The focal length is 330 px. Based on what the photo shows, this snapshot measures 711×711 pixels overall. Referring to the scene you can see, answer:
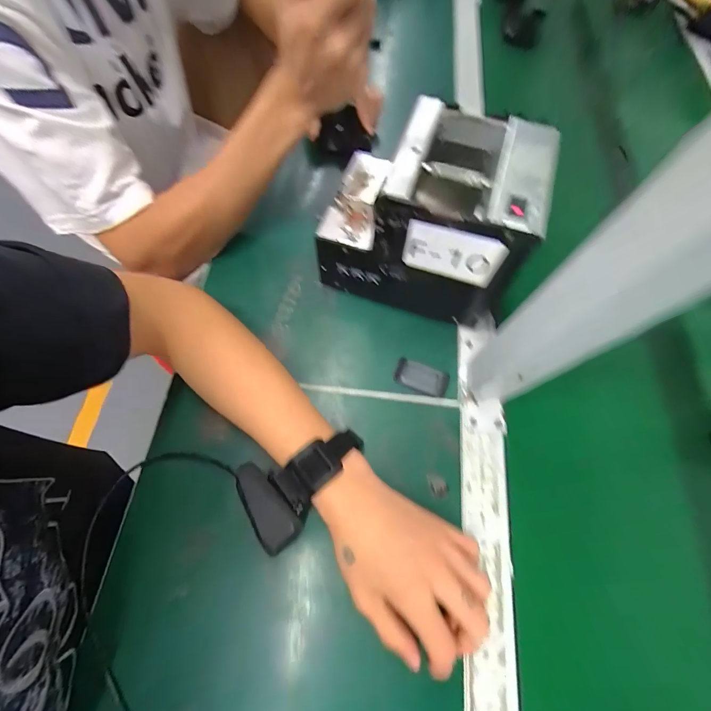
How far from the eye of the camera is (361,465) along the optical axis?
27.8cm

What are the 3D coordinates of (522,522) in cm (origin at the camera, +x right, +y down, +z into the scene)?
(22.8, 22.8, 44.6)

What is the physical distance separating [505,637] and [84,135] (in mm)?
563

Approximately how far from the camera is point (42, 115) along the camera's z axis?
0.919 ft

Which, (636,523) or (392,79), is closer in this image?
(636,523)

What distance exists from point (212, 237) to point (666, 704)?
0.671 m

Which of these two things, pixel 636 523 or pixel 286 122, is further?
pixel 636 523

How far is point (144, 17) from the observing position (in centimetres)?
36.6

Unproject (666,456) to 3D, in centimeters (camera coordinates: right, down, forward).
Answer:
(37.3, 12.2, 39.3)

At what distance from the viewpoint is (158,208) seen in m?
0.363

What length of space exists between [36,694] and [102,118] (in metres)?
0.448

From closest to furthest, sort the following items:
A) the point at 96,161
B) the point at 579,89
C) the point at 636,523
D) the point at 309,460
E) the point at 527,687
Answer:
1. the point at 309,460
2. the point at 96,161
3. the point at 527,687
4. the point at 636,523
5. the point at 579,89

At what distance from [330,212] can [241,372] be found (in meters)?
0.175

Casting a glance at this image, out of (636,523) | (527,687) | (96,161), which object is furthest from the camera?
(636,523)

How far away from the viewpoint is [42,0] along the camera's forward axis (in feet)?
0.905

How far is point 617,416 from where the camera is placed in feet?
1.376

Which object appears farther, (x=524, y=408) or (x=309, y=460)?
(x=524, y=408)

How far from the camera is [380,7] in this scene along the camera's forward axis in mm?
569

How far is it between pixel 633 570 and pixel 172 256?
66.7 cm

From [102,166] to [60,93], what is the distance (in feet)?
0.187

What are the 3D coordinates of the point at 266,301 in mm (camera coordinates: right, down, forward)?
(-100, -61, 370)

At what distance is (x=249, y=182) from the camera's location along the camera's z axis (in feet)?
1.117

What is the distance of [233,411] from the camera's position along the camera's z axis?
0.287 m
